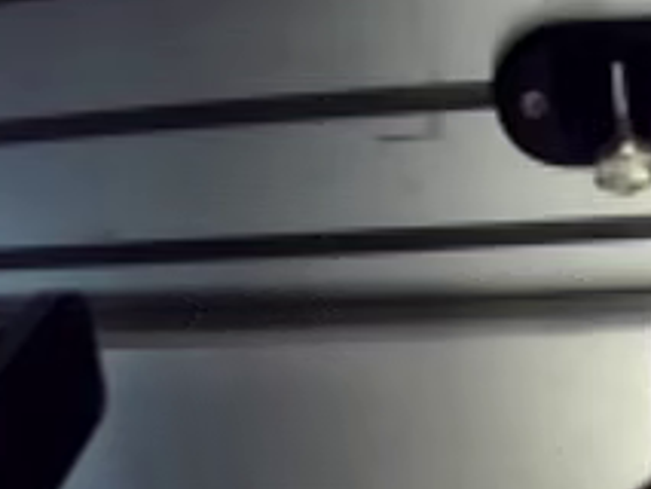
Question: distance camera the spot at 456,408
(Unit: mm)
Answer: roughly 409 mm

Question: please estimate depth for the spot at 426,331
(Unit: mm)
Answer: roughly 396 mm

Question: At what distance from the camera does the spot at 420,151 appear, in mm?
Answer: roughly 374 mm

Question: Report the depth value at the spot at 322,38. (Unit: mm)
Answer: roughly 361 mm

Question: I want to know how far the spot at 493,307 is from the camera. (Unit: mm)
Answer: roughly 396 mm

